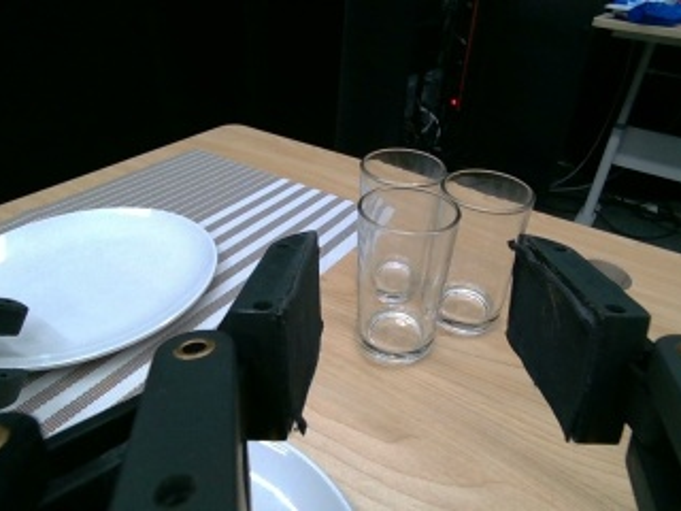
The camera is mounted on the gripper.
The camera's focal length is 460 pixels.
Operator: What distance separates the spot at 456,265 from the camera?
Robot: Close to 31.1 centimetres.
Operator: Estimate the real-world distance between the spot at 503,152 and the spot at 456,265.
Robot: 165.6 centimetres
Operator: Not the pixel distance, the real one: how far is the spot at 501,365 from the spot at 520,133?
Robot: My estimate is 157.0 centimetres.
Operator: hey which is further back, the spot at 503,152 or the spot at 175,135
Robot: The spot at 503,152 sits farther back.
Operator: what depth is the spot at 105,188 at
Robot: Depth: 53.2 centimetres.
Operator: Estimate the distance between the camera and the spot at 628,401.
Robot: The spot at 628,401 sits about 7.0 centimetres away.
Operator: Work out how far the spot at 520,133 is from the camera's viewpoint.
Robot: The camera is 168.2 centimetres from the spot at 520,133.
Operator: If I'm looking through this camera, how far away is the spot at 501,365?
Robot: Around 31.8 centimetres.
